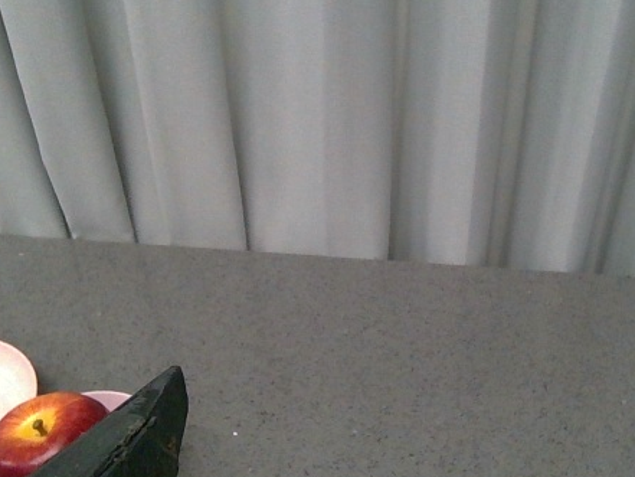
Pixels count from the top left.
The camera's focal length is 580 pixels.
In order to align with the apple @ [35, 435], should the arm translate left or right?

Left.

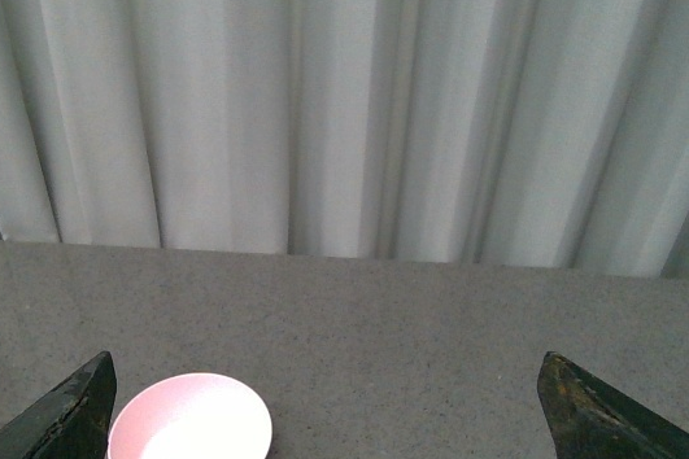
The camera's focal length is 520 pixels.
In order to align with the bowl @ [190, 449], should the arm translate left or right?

Left.

